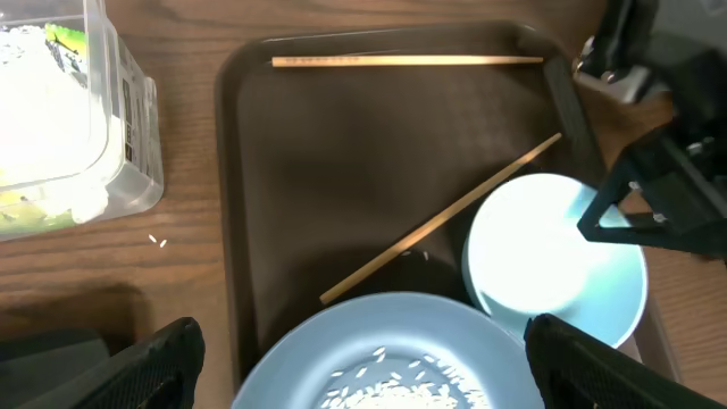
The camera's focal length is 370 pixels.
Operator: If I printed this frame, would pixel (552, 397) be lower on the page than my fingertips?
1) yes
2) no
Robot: 1) yes
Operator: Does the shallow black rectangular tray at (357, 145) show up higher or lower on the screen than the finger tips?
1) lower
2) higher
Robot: 2) higher
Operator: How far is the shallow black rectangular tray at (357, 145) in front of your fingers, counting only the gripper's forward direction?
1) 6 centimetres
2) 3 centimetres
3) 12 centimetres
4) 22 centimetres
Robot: 4) 22 centimetres
